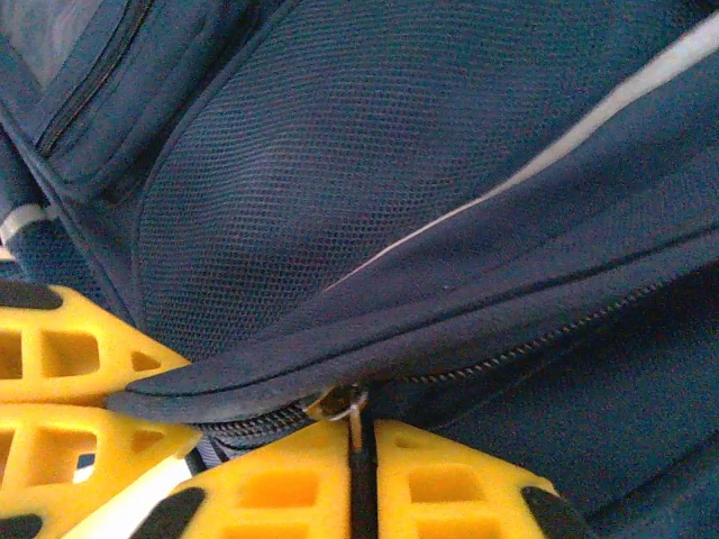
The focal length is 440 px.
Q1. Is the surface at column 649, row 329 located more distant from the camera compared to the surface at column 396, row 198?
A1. no

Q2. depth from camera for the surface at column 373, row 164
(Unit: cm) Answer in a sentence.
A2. In this image, the depth of the surface at column 373, row 164 is roughly 12.8 cm.

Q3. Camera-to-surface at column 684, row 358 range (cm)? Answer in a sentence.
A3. Judging by eye, the surface at column 684, row 358 is 9.4 cm from the camera.

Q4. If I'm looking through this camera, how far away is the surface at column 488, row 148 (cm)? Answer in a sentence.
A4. The depth of the surface at column 488, row 148 is 12.2 cm.

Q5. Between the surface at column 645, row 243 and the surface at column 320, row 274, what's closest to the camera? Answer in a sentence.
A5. Looking at the surface at column 645, row 243 and the surface at column 320, row 274, what sits nearer the lens is the surface at column 645, row 243.

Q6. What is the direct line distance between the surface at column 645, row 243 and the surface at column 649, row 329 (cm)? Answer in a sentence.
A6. The 3D distance between the surface at column 645, row 243 and the surface at column 649, row 329 comes to 3.1 cm.

